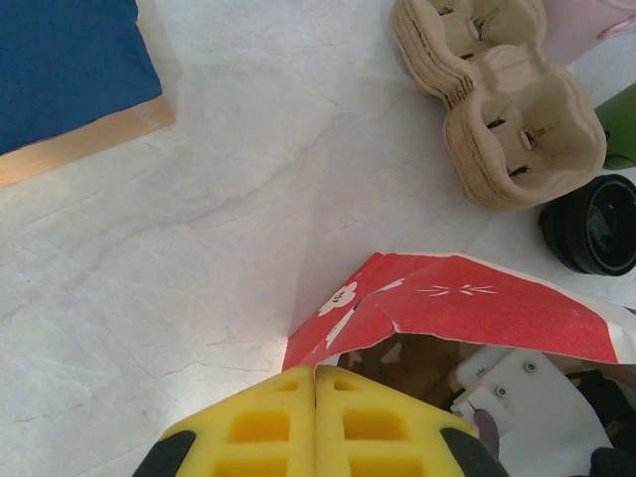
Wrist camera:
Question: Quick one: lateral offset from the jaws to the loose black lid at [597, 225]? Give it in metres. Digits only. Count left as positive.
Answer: -0.264

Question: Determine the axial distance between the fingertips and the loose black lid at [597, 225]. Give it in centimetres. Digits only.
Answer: 25.8

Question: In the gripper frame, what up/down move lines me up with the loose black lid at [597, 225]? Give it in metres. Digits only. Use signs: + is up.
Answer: -0.072

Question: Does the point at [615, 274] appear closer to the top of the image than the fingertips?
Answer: yes

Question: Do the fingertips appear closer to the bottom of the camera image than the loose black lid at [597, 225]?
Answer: yes

